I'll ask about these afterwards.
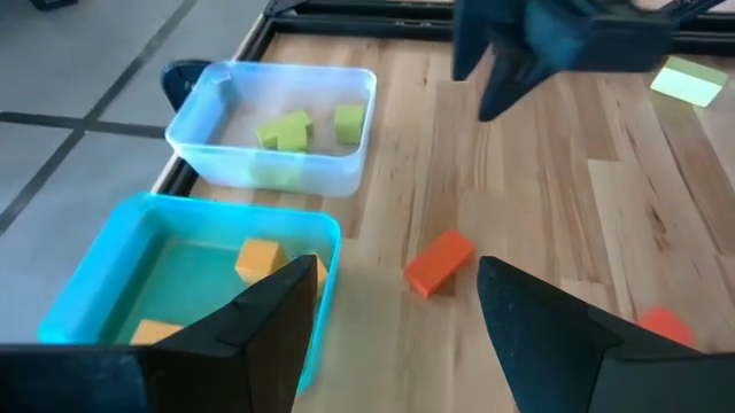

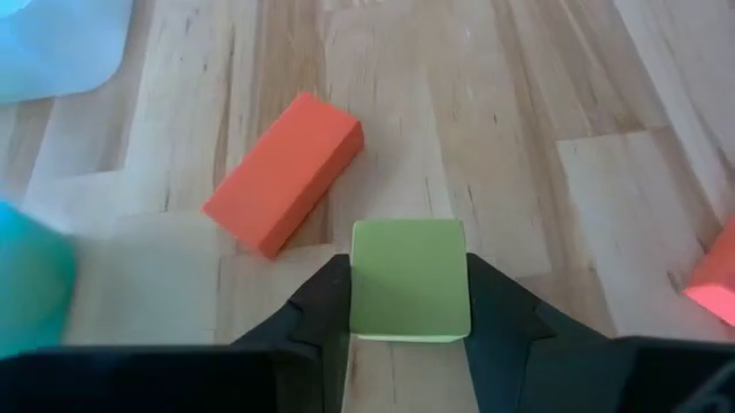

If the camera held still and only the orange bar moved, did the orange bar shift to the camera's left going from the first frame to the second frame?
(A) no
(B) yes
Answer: (B) yes
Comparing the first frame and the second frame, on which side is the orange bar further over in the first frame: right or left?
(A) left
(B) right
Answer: (B) right
